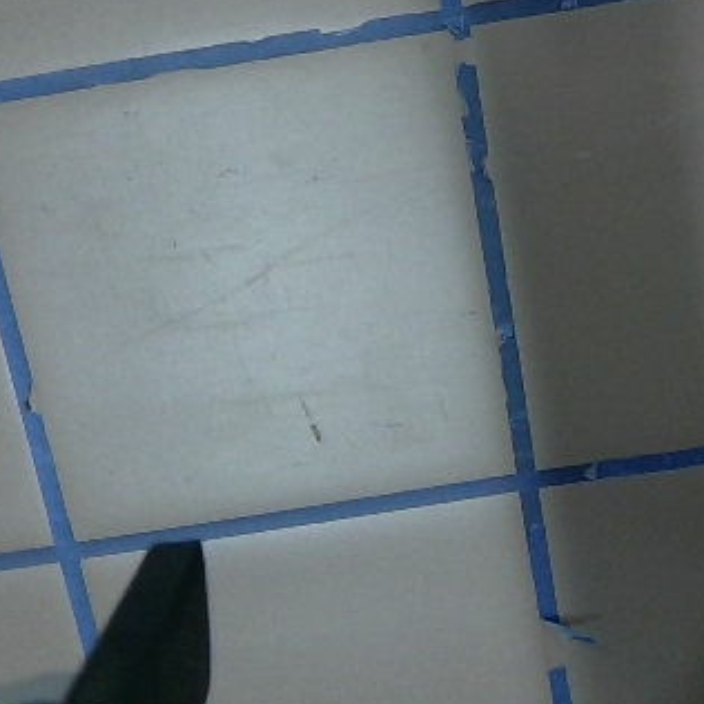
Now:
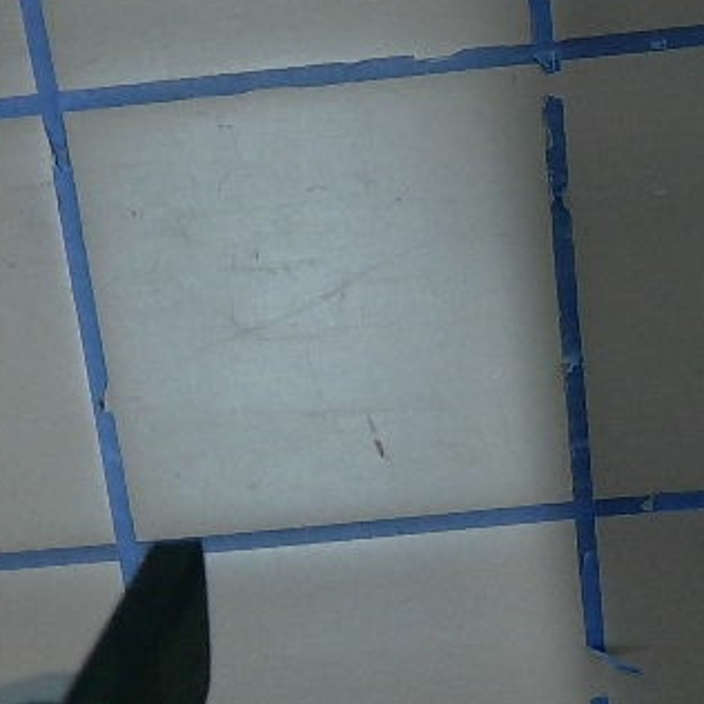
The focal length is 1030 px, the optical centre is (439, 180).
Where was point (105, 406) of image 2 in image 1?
[32, 407]
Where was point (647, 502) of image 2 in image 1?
[590, 470]
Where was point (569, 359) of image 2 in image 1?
[502, 330]
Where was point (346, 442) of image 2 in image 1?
[281, 428]
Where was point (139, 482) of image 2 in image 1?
[73, 482]
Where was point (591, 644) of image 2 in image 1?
[544, 616]
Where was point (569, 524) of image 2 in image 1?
[513, 497]
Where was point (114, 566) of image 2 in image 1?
[55, 569]
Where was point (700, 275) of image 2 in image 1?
[629, 237]
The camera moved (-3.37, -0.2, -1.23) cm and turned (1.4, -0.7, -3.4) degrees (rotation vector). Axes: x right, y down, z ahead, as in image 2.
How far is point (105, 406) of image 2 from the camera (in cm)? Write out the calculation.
Match in image 1: (32, 407)
Lens distortion: small
Corrected for the turn = (32, 407) rotated by (-1.4, 0.7, 3.4) degrees = (31, 408)
Disparity in x = 31 - 105 = -74 px
Pixels from centre = 31 - 439 = -408 px
Depth = (focal length * move right - pixels from centre * move ahead) / disparity = (1030 * (-3.37) - (-408) * (-1.23)) / (-74) = (-3471.1 - 501.84) / (-74) = -3972.94 / (-74) = 53.7 cm
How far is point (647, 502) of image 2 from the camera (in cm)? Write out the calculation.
Match in image 1: (590, 470)
Lens distortion: small
Corrected for the turn = (590, 470) rotated by (-1.4, 0.7, 3.4) degrees = (586, 507)
Disparity in x = 586 - 647 = -61 px
Pixels from centre = 586 - 439 = 147 px
Depth = (focal length * move right - pixels from centre * move ahead) / disparity = (1030 * (-3.37) - 147 * (-1.23)) / (-61) = (-3471.1 - (-180.81)) / (-61) = -3290.29 / (-61) = 53.9 cm
